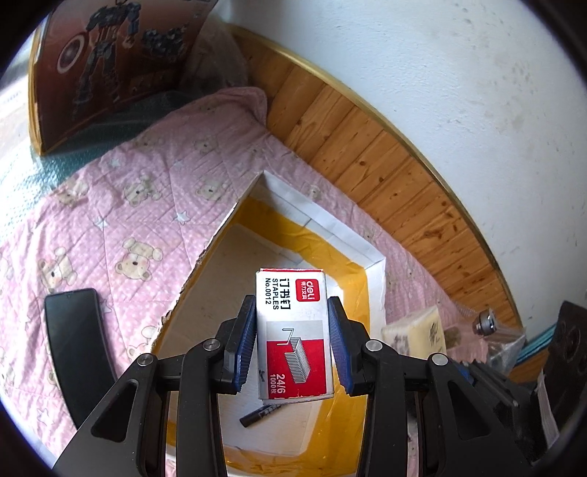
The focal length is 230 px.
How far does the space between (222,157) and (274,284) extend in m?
0.390

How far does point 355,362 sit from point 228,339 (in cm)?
4.9

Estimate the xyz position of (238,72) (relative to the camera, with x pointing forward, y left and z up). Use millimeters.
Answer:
(442, 130, 429)

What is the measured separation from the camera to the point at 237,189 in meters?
0.407

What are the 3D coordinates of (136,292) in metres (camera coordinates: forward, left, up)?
(0.226, 0.188, -0.060)

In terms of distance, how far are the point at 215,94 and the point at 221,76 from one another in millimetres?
84

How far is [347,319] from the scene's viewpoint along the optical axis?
9.6 cm

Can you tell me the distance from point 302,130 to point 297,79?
141mm

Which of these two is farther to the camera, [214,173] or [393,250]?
[393,250]

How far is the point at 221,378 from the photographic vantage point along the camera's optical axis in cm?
6.5

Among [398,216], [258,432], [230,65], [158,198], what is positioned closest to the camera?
[258,432]

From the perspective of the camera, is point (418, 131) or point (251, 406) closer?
point (251, 406)

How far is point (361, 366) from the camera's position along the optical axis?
7.0 cm

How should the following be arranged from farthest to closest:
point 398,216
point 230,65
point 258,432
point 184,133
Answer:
point 398,216, point 230,65, point 184,133, point 258,432

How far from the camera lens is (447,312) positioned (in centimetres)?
60.3

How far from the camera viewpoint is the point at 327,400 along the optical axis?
0.812 ft

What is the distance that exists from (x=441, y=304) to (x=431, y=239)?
0.741 ft

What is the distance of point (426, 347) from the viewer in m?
0.101

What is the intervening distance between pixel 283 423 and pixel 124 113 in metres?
0.650

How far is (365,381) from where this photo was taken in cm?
6.4

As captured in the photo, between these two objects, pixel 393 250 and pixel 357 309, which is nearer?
pixel 357 309

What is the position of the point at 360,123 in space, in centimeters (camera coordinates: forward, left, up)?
(47.6, -16.8, 29.0)

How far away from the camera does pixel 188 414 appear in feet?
0.144
